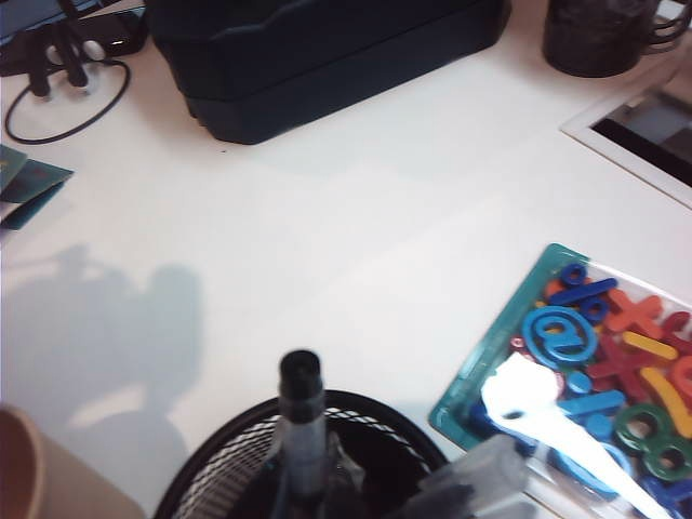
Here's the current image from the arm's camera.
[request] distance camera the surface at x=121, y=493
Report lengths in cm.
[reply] Estimated at 22.2 cm.
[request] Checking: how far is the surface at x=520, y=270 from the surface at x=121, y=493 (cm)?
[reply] It's about 23.0 cm.
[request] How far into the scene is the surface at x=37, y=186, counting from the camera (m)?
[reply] It's 0.381 m away.
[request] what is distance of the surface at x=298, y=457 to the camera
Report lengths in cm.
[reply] Its depth is about 8.7 cm.
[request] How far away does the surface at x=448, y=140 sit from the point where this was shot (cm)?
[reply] Depth: 35.5 cm.
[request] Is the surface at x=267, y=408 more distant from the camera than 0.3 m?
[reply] No.
